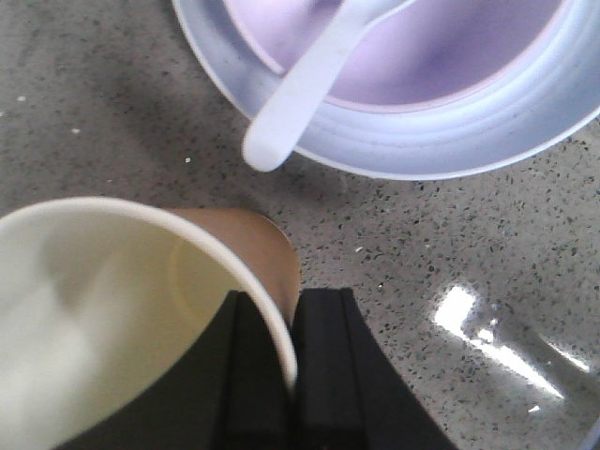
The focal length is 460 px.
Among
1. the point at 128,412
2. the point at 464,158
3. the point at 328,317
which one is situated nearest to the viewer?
the point at 128,412

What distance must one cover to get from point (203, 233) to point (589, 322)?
0.224m

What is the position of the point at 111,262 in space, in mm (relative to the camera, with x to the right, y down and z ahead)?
(-62, 19, 162)

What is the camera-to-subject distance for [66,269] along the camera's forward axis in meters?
0.145

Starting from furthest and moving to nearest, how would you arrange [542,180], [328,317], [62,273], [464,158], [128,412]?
1. [542,180]
2. [464,158]
3. [62,273]
4. [328,317]
5. [128,412]

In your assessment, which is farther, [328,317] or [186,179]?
[186,179]

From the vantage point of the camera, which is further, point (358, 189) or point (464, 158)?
point (358, 189)

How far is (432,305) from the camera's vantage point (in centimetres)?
23.8

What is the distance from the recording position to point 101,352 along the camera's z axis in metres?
0.159

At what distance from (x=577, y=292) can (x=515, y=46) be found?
13.2 cm

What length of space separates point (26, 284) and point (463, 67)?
172 millimetres

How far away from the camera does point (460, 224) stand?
23.6 centimetres

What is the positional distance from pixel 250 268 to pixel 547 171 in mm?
198

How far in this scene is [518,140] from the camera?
0.205 m

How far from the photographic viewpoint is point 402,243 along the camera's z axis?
9.40 inches

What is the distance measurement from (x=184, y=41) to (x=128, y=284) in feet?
0.442

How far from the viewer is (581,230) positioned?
232 mm

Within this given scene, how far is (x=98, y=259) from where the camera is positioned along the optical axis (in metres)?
0.155

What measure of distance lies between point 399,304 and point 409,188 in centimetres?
6.0

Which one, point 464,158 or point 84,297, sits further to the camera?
point 464,158

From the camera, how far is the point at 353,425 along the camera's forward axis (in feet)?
0.225

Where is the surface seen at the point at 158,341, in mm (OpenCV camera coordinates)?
(-49, 51, 177)

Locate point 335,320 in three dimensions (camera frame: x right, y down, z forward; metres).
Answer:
(0.010, 0.024, 0.098)
